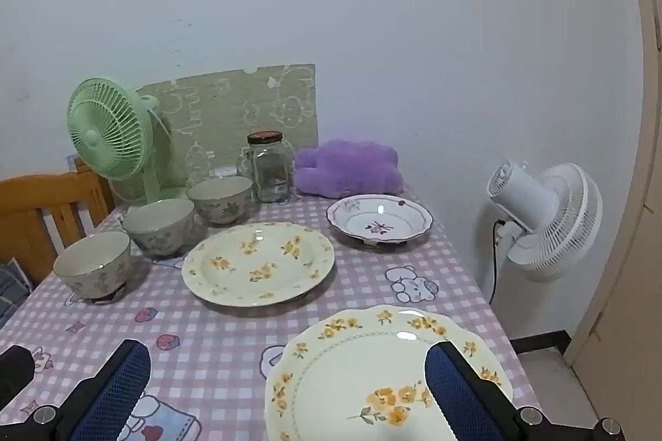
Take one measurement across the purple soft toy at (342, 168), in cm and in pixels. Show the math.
Physical span ≈ 21.2 cm
Edge pixels: (296, 168), (397, 168)
Apparent span = 397 − 296 = 101 px
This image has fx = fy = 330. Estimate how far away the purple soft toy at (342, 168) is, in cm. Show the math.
Depth = focal length × physical span ÷ apparent span = 330 × 21.2 ÷ 101 = 69.3 cm
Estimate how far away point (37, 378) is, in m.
0.303
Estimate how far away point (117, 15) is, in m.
0.569
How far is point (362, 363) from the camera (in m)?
0.305
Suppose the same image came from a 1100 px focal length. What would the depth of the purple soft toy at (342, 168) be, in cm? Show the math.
Depth = focal length × physical span ÷ apparent span = 1100 × 21.2 ÷ 101 = 230.9 cm
